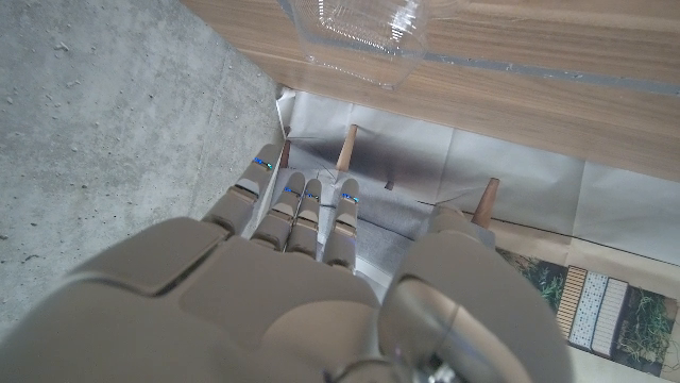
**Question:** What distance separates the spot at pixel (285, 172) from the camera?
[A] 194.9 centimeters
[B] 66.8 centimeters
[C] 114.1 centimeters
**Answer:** [B]

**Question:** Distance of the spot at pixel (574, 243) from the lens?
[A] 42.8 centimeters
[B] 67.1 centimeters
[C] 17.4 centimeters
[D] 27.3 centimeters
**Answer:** [A]

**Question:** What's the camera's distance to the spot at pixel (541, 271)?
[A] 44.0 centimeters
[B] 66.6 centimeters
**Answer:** [A]

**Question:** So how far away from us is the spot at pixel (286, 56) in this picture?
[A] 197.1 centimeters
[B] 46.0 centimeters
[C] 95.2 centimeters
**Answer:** [B]

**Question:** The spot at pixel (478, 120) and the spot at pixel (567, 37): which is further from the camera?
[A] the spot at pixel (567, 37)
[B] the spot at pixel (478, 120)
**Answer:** [B]

